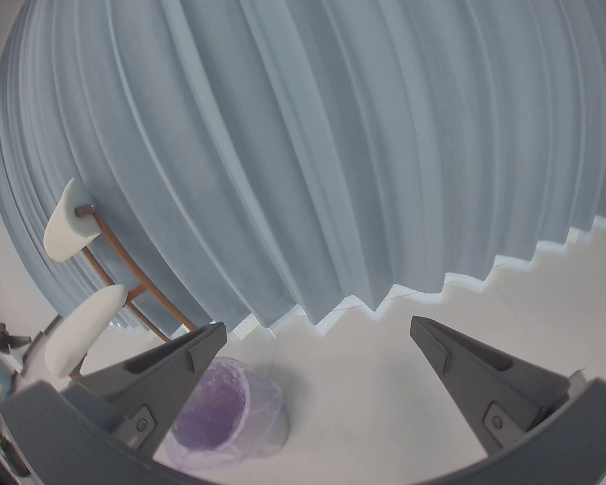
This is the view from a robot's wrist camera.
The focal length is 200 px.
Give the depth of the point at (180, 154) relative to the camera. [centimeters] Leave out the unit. 44.9
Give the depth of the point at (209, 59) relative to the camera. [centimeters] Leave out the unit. 29.2
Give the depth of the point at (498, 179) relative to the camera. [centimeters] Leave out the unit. 36.9
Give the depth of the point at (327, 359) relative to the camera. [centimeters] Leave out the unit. 58.0
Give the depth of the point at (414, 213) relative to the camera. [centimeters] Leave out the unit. 49.1
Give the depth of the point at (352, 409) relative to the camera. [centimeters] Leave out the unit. 43.0
